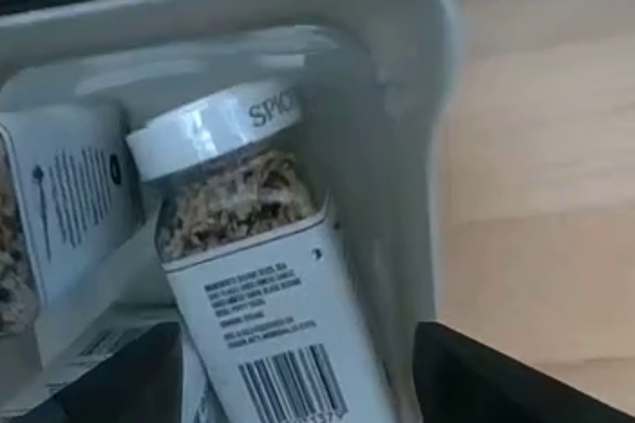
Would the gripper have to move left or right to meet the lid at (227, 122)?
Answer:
left
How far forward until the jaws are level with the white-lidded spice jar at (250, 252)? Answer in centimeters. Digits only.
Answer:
3.1
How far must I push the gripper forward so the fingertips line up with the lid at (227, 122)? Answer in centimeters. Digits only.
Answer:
3.6
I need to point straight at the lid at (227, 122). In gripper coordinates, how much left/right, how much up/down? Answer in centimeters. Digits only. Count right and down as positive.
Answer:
[-1.4, -3.9]
